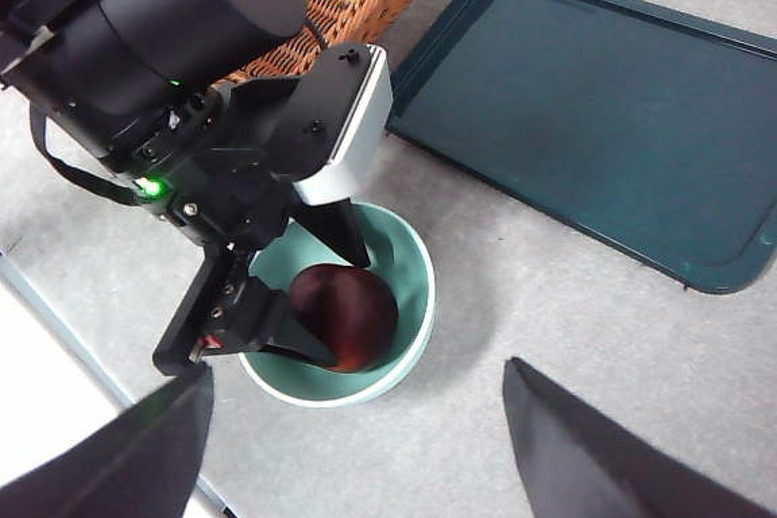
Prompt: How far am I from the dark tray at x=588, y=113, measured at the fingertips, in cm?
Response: Roughly 32.4 centimetres.

